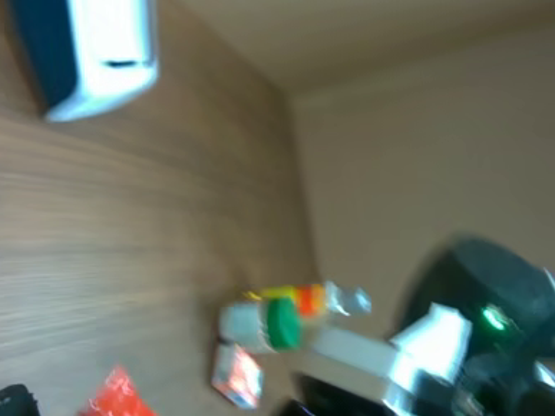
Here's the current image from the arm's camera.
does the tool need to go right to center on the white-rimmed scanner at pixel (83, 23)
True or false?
false
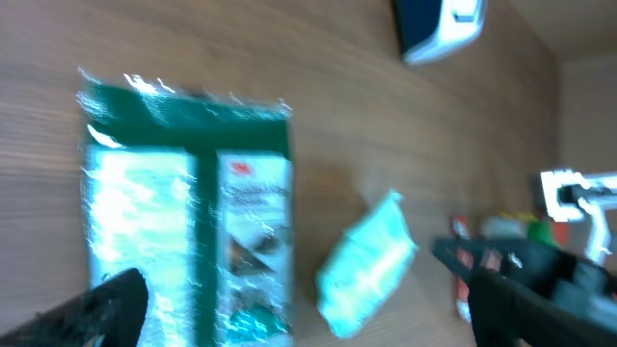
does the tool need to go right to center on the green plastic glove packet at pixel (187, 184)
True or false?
false
